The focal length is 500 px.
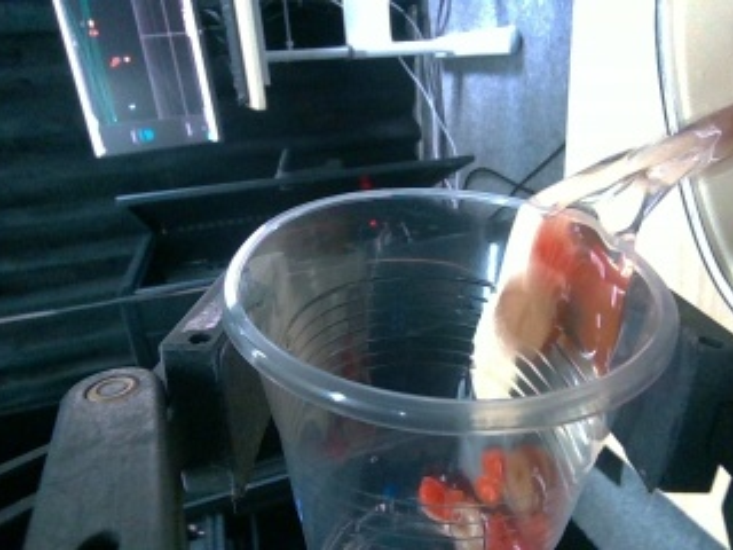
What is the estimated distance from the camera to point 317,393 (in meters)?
0.06

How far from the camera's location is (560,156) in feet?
4.31

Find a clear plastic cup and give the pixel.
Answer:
(404, 333)

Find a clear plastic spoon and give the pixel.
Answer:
(587,230)

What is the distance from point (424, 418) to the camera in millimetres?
60

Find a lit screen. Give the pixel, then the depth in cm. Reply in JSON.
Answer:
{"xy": [134, 69], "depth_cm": 144.0}

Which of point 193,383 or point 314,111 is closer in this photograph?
point 193,383

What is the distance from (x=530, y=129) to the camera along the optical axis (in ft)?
4.64

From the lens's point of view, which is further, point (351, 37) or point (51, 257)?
point (51, 257)

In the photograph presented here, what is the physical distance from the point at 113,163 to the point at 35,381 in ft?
2.98

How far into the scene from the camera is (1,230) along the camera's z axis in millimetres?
1830

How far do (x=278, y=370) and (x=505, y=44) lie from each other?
1549 mm

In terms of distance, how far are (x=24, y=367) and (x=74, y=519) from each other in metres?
2.33

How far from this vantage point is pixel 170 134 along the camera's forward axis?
59.06 inches

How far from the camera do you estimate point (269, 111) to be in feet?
6.32

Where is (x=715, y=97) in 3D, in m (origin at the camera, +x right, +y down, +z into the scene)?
(0.103, -0.052, 0.141)

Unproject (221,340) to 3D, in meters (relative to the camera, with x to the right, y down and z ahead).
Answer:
(-0.022, 0.010, 0.076)

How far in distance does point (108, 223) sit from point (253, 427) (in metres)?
2.05

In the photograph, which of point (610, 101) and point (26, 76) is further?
point (26, 76)

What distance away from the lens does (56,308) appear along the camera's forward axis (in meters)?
1.95
